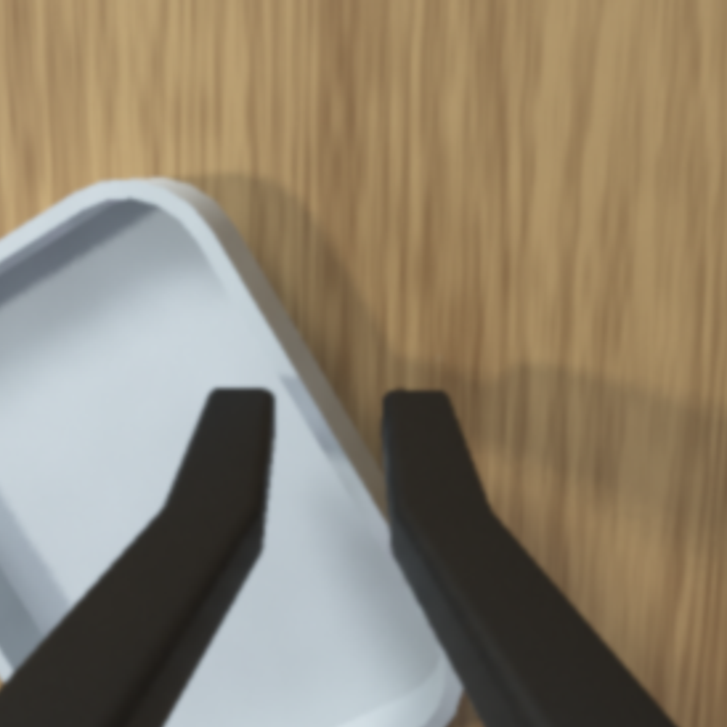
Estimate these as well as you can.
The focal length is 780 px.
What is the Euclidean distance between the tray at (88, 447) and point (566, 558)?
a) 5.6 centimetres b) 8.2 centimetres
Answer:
b) 8.2 centimetres
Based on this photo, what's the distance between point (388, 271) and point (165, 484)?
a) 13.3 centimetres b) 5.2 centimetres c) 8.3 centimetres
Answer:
b) 5.2 centimetres
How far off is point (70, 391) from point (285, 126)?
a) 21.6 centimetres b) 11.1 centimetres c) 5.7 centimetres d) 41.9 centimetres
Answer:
c) 5.7 centimetres
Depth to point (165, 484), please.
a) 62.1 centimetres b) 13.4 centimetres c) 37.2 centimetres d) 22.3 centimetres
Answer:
b) 13.4 centimetres
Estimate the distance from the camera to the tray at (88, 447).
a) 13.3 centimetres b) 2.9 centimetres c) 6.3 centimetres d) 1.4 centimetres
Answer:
a) 13.3 centimetres
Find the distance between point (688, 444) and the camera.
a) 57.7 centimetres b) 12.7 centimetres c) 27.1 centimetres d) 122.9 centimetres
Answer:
b) 12.7 centimetres
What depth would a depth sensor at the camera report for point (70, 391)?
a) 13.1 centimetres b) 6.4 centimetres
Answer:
a) 13.1 centimetres
